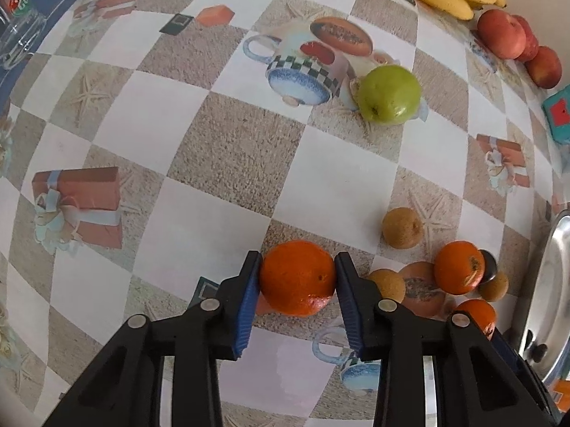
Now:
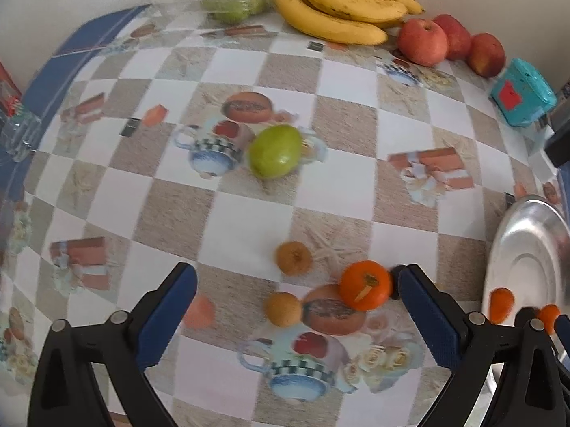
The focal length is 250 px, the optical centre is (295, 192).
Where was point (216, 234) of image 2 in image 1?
[303, 183]
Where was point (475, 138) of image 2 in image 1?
[533, 142]
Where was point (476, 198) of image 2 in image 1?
[530, 198]
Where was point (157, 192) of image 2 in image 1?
[216, 110]
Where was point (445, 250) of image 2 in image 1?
[506, 242]
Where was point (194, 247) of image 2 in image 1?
[269, 197]
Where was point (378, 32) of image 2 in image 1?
[468, 9]
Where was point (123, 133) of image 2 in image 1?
[165, 30]
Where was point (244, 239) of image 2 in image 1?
[340, 195]
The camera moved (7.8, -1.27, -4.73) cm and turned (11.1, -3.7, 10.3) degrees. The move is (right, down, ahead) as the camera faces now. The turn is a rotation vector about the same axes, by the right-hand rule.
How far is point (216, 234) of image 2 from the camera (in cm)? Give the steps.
Match in image 1: (303, 183)
Lens distortion: small
With the camera's turn undone = (303, 183) rotated by (-11.1, 3.7, -10.3) degrees = (322, 229)
Disparity in x = 322 - 216 = 106 px
Pixels from centre = 322 - 295 = 27 px
Depth = (focal length * move right - pixels from centre * move ahead) / disparity = (250 * 7.8 - 27 * (-4.73)) / 106 = (1950 - (-127.71)) / 106 = 2077.71 / 106 = 19.6 cm
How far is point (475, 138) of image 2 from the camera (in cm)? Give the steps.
Match in image 1: (533, 142)
Lens distortion: too large to triangulate
Estimated depth: about 24.1 cm
